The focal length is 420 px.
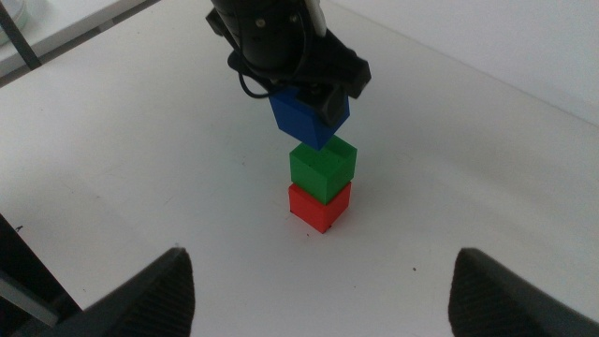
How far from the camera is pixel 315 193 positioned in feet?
1.43

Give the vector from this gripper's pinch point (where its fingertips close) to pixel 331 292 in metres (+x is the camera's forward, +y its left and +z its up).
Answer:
(0.318, -0.032, -0.094)

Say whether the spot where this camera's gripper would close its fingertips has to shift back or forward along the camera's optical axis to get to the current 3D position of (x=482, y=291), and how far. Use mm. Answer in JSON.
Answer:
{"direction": "back", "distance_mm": 18}

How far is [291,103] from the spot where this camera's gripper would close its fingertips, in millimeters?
251

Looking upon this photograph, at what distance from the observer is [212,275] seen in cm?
44.9

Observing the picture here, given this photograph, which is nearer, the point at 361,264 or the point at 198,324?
the point at 198,324

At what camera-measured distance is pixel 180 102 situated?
61.0cm

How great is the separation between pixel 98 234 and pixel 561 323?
1.604ft

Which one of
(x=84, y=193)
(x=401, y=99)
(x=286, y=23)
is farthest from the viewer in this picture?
(x=401, y=99)

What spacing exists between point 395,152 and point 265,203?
184mm

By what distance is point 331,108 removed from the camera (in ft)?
1.10

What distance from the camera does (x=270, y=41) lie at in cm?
27.0

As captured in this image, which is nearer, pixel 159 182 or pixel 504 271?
pixel 504 271

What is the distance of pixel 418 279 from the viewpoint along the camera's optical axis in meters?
0.45

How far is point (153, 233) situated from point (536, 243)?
1.402 ft

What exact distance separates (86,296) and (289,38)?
34.4 centimetres

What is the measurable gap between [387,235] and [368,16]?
0.41m

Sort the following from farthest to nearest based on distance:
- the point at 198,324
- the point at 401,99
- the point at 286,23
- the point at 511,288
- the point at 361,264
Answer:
the point at 401,99
the point at 361,264
the point at 198,324
the point at 286,23
the point at 511,288

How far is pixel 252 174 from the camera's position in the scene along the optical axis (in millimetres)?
530

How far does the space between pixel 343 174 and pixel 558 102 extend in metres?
0.37

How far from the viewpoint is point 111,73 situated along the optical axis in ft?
2.14

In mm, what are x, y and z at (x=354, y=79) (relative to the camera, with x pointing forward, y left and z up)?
(284, -41, 61)

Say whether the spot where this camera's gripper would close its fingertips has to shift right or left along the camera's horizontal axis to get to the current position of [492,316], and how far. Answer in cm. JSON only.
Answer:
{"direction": "right", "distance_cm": 3.8}

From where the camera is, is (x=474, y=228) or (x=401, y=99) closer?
(x=474, y=228)

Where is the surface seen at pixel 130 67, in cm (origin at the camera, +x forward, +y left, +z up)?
(65.9, 25.2, 15.9)

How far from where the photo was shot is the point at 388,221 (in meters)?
0.49

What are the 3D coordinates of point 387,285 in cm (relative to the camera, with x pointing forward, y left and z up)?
(44.1, -9.8, -11.9)
